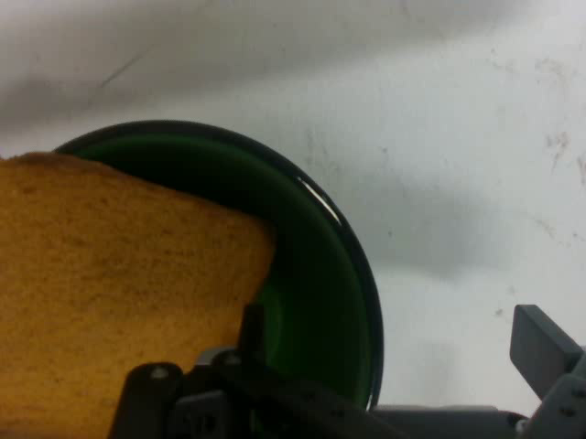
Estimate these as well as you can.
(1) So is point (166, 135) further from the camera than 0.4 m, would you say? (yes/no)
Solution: No.
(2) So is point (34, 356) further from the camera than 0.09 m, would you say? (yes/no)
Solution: Yes.
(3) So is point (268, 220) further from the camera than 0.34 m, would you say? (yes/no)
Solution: No.
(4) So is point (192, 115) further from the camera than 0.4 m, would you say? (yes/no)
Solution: No.
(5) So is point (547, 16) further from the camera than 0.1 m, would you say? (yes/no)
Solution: Yes.
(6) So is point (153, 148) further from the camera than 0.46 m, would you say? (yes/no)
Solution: No.
